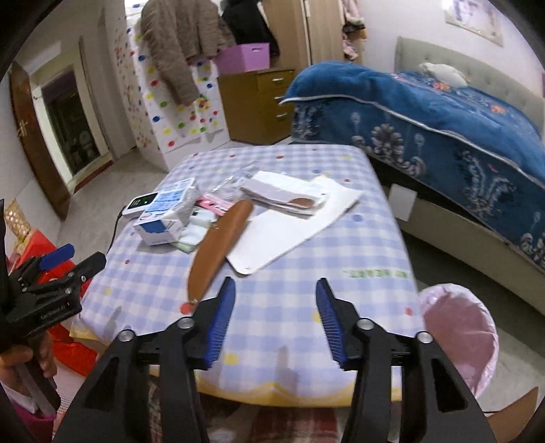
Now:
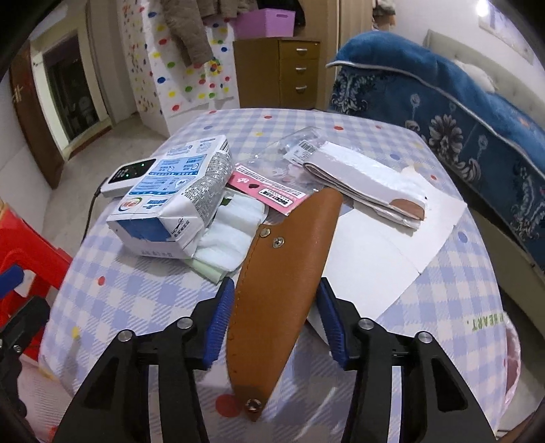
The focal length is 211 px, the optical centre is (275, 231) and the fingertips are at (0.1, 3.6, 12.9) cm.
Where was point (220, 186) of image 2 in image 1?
[190, 205]
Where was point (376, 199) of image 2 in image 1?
[280, 201]
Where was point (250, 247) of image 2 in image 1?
[206, 234]
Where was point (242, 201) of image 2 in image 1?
[203, 212]
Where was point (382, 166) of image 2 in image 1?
[295, 180]
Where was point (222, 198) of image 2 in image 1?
[193, 212]
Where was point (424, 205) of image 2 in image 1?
[317, 198]
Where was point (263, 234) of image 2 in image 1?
[211, 227]
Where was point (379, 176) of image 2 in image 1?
[288, 186]
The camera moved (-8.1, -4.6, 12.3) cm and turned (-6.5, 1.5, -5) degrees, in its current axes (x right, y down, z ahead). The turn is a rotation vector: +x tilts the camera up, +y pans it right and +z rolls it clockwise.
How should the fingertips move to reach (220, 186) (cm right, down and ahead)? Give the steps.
Match in image 1: (190, 205)
Lens distortion: too large to triangulate
Depth by eye ≈ 14.6 cm
Right of the camera ≈ -4.0 cm
Down from the camera ≈ -3.2 cm
From the fingertips = (right, down, depth) - fingertips = (-4.0, -3.2, 14.6) - (0.1, 3.6, 12.9) = (-4.1, -6.8, 1.7) cm
Is that point where the fingertips would close? no
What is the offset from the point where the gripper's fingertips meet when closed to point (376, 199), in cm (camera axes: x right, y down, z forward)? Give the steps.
Match in image 1: (280, 201)
Lens distortion: too large to triangulate
Depth by eye ≈ 16.2 cm
Right of the camera ≈ 8.6 cm
Down from the camera ≈ -2.7 cm
From the fingertips = (right, down, depth) - fingertips = (8.6, -2.7, 16.2) - (0.1, 3.6, 12.9) = (8.5, -6.3, 3.3) cm
Is that point where the fingertips would close? no
